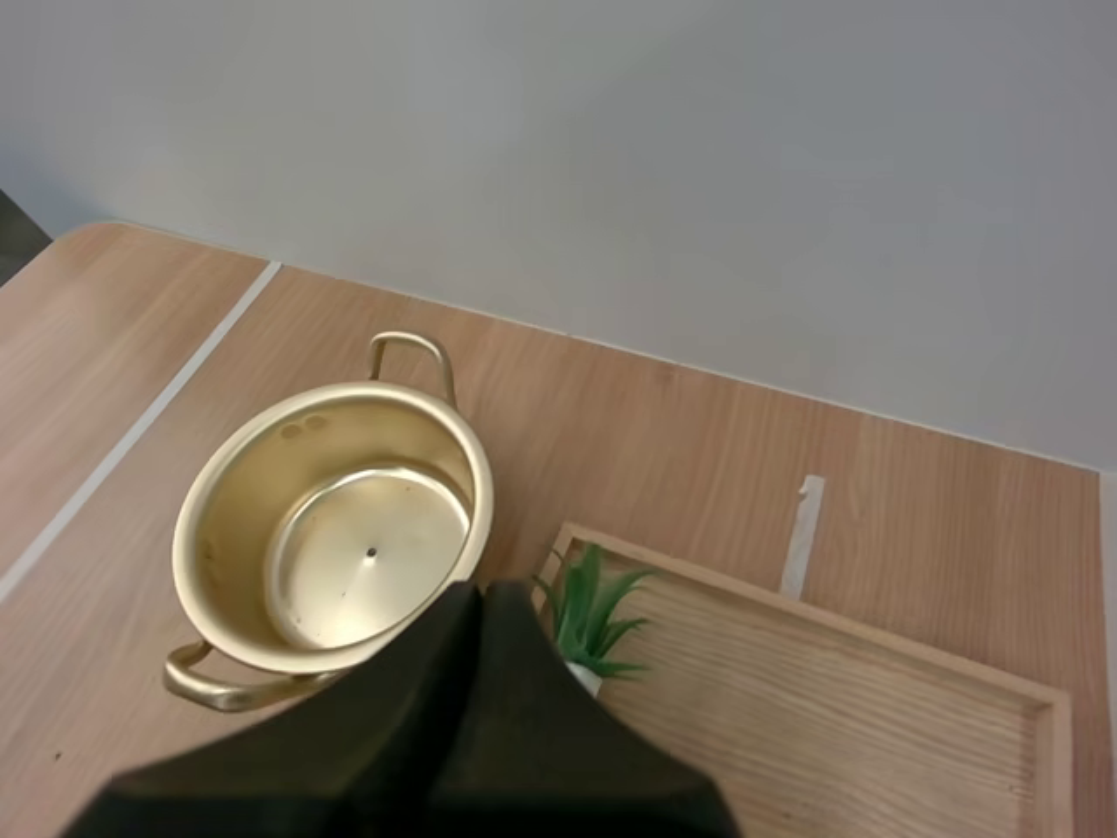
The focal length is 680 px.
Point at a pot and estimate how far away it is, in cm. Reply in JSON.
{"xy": [342, 507], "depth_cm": 42.4}
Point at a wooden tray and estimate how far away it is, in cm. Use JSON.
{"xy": [831, 725], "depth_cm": 33.1}
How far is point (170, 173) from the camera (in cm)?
51.4
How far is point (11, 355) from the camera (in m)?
0.53
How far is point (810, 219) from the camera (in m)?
0.33
